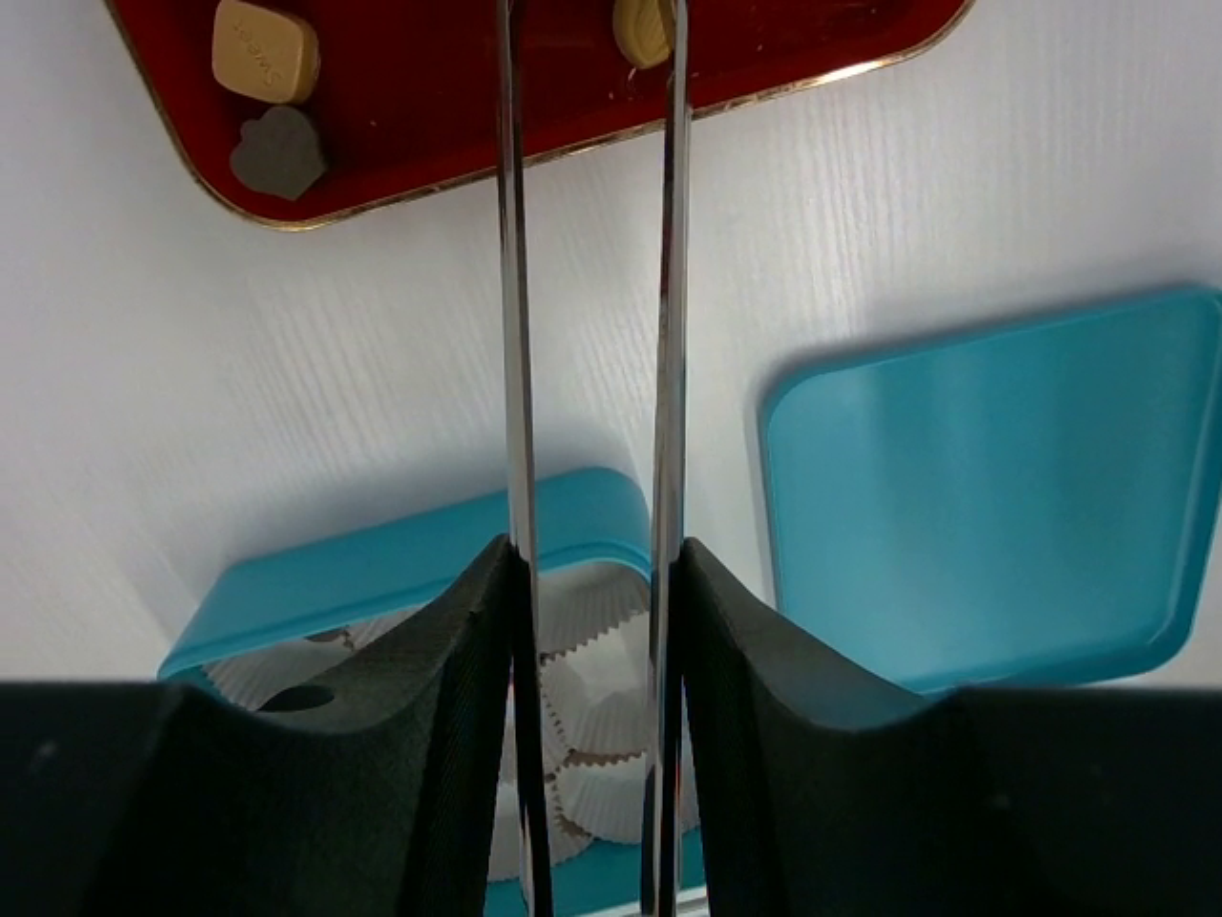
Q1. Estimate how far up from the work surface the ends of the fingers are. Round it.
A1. 13 cm

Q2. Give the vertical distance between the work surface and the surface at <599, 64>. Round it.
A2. 0 cm

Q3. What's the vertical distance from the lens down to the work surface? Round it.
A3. 26 cm

